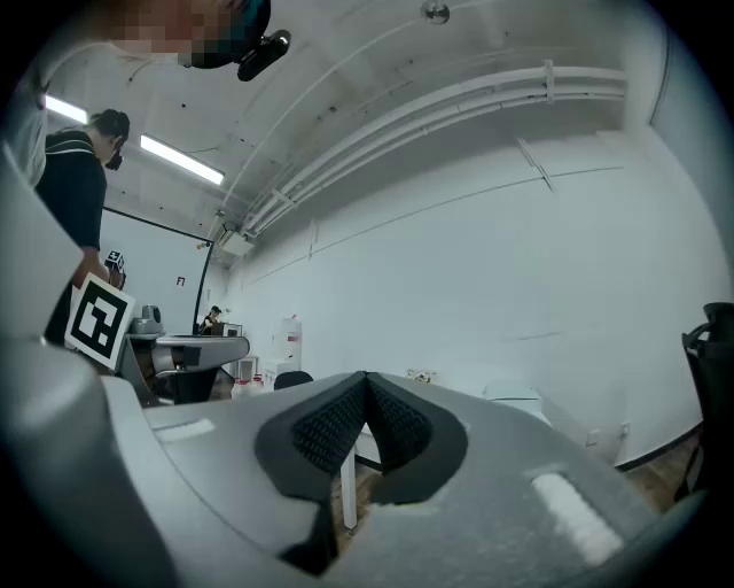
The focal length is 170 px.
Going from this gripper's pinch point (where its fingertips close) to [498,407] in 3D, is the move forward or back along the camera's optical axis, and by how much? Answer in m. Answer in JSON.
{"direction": "back", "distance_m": 0.048}

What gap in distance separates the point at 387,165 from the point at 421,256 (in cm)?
121.6

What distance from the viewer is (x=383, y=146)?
1.273 meters

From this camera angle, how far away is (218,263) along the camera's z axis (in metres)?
4.113

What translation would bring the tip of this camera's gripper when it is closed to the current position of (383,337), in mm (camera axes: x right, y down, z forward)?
(125, 297, 1163)

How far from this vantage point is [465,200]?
1.120 metres

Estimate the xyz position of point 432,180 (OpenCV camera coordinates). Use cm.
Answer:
(56.5, -94.9, 131.1)

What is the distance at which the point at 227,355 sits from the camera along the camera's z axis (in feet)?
0.479

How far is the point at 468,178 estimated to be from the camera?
3.717 feet

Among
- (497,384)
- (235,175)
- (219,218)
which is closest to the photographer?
(497,384)

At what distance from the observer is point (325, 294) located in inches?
67.84

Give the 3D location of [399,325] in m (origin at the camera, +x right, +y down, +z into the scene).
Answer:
(0.229, 0.254, 1.221)

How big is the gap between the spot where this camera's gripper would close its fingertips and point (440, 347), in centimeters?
107.9

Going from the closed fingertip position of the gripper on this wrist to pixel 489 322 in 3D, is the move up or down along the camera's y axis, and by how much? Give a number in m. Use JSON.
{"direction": "down", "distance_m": 0.136}

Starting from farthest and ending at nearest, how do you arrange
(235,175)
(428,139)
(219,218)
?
1. (219,218)
2. (235,175)
3. (428,139)

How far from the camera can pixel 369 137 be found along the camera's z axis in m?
1.205

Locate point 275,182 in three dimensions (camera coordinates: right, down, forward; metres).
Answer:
(-1.233, -1.451, 1.948)

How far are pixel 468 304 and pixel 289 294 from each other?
197.3 centimetres

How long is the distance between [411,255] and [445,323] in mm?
559

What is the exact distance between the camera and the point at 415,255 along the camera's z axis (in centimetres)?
126.6

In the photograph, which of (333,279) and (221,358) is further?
(333,279)

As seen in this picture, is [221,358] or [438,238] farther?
[438,238]

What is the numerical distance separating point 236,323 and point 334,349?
9.835 ft

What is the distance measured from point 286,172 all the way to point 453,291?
7.715ft

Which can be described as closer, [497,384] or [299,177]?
[497,384]

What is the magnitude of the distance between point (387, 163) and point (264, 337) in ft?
9.205

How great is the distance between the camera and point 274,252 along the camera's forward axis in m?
2.683
